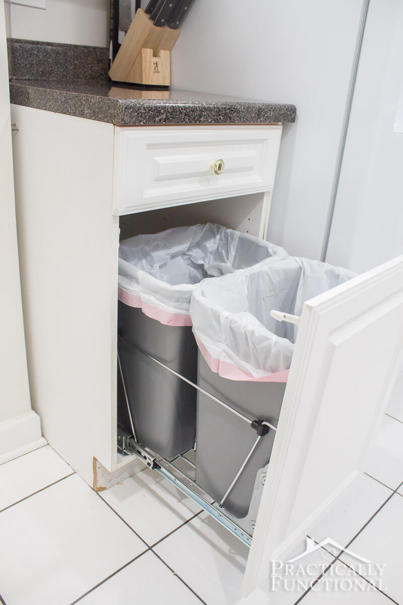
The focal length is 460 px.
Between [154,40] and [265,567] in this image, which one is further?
[154,40]

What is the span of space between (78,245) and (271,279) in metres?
0.44

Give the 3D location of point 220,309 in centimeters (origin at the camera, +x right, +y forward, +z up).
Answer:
(3, 85, -1)

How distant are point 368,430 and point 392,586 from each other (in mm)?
353

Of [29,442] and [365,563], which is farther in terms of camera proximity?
[29,442]

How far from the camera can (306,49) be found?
1109mm

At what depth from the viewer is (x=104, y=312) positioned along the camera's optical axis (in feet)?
3.27

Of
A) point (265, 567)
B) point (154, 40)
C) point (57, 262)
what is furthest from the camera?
point (154, 40)

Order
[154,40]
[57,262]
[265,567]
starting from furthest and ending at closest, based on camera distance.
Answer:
[154,40], [57,262], [265,567]

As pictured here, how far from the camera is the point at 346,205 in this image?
3.84 ft

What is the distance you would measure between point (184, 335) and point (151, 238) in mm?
314

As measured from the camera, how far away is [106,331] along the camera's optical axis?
3.31 feet

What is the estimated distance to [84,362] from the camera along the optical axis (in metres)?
1.11

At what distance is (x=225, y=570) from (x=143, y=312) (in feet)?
2.02

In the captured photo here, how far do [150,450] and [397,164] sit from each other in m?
0.93

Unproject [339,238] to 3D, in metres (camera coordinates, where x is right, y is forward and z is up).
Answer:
(0.36, 1.21, 0.17)

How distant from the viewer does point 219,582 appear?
1019 millimetres

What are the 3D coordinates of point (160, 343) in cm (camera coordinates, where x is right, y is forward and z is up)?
(-9, 102, -9)

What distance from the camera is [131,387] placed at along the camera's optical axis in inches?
45.6

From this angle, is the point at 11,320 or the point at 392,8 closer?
the point at 392,8

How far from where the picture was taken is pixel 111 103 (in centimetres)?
81

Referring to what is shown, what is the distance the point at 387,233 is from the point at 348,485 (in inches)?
24.9

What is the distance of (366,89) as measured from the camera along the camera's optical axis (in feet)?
3.47
